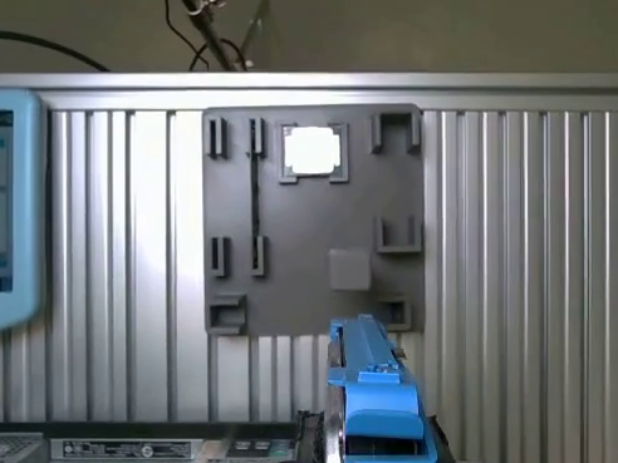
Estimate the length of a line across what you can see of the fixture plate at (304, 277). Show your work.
True size ≈ 21.5 cm
Opposite edges: (311, 107), (316, 334)
Size in the image = √((316 − 311)² + (334 − 107)²) = 227 px
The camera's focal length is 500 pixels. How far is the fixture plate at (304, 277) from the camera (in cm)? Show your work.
Depth = focal length × true size ÷ size in the image = 500 × 21.5 ÷ 227 = 47.4 cm
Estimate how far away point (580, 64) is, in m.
1.332
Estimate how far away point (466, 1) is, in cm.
133.5
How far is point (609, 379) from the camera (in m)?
0.476
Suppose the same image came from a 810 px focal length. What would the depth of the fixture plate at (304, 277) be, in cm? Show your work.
Depth = focal length × true size ÷ size in the image = 810 × 21.5 ÷ 227 = 76.7 cm
